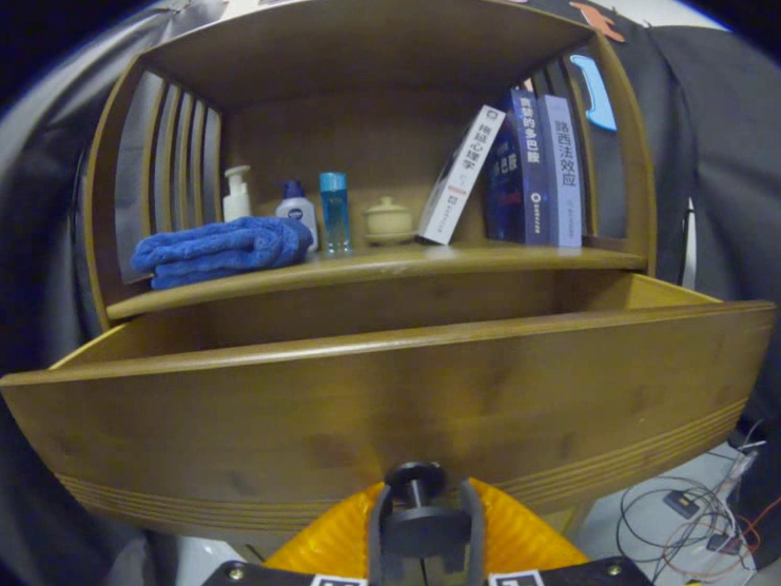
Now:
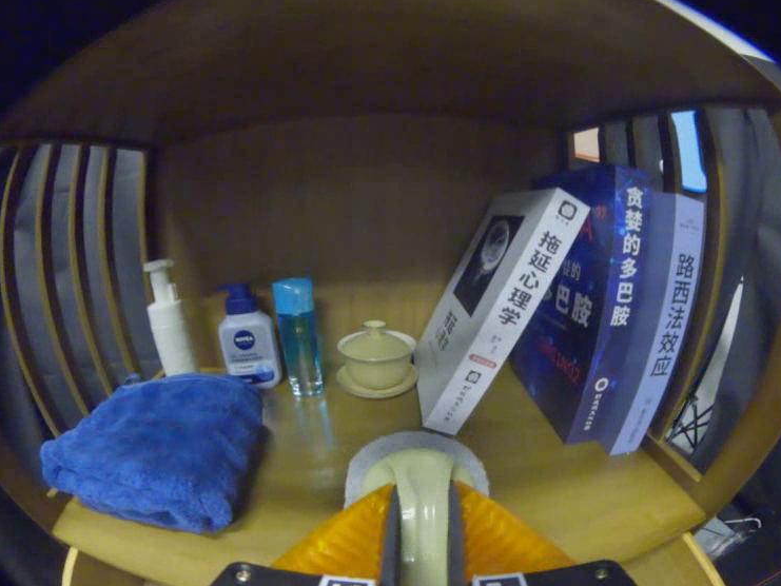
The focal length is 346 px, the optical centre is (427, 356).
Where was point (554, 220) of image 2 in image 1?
[485, 119]
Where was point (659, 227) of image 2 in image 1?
[542, 113]
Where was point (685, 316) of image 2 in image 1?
[573, 152]
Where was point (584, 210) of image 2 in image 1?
[502, 114]
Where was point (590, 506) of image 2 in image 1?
[544, 251]
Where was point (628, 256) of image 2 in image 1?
[528, 128]
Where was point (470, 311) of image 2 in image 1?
[447, 176]
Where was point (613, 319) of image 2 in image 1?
[529, 159]
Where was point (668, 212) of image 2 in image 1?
[543, 104]
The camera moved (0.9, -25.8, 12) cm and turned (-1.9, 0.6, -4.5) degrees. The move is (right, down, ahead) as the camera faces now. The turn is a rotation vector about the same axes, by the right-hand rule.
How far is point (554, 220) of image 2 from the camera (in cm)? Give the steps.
Same point in image 1: (485, 119)
Lens distortion: too large to triangulate
Estimated depth ≈ 22.8 cm
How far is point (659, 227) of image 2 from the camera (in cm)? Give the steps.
Same point in image 1: (542, 113)
Lens distortion: too large to triangulate
Estimated depth ≈ 19.0 cm
